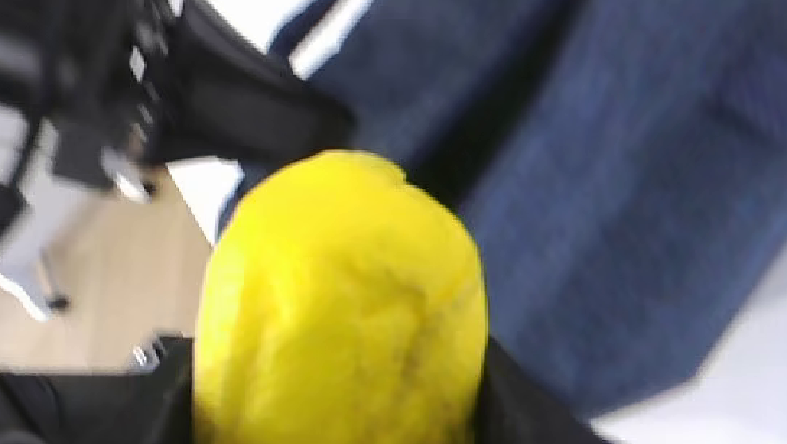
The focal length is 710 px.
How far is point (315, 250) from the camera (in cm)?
9.8
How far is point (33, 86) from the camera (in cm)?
23.7
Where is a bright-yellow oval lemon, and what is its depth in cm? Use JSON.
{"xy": [337, 370], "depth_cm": 9.9}
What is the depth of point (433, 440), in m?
0.104
